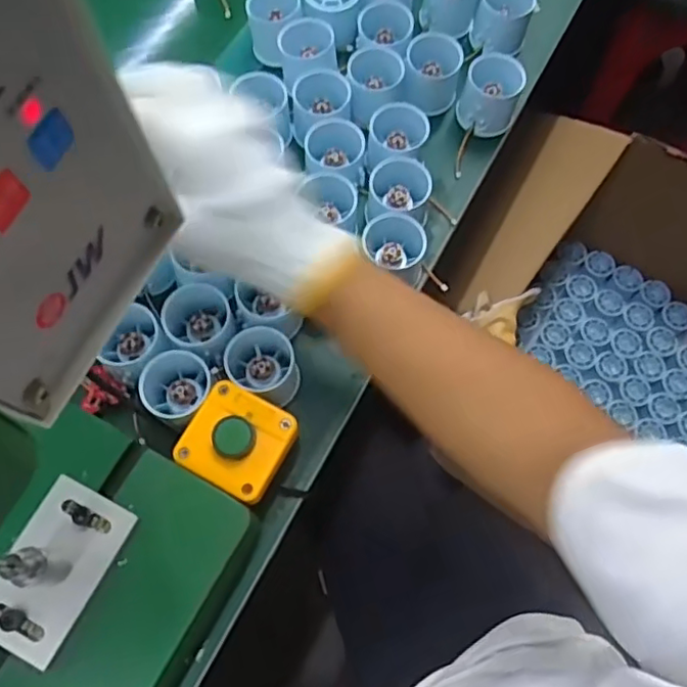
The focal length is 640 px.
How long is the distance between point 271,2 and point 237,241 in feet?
1.188

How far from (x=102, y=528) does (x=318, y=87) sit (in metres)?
0.413

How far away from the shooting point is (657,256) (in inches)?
47.54

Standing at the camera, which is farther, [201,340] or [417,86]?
[417,86]

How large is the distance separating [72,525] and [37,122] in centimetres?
32.4

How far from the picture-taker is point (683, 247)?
1.145 metres

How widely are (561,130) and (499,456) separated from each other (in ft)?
2.494

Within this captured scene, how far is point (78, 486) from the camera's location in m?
0.411

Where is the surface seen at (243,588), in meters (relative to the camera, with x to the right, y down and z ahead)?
(-0.072, 0.176, 0.457)

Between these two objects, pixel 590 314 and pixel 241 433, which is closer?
pixel 241 433

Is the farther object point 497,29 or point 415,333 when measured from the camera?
point 497,29

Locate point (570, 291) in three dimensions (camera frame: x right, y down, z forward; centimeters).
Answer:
(44.0, -10.0, 122.9)

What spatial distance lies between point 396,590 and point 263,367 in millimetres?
300

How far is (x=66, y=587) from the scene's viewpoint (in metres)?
0.392

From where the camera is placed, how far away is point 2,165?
140 mm

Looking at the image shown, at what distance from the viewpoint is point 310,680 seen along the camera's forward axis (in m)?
0.936

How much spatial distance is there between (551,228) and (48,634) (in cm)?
81.2

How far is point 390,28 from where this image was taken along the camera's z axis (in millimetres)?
606

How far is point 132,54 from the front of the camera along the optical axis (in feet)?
2.142

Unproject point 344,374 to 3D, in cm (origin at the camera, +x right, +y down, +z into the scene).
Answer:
(0.0, 2.6, 52.5)

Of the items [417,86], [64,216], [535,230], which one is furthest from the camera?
[535,230]

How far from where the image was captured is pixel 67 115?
0.151m

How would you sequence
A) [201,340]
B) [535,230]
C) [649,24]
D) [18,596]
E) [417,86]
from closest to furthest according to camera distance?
[18,596]
[201,340]
[417,86]
[535,230]
[649,24]
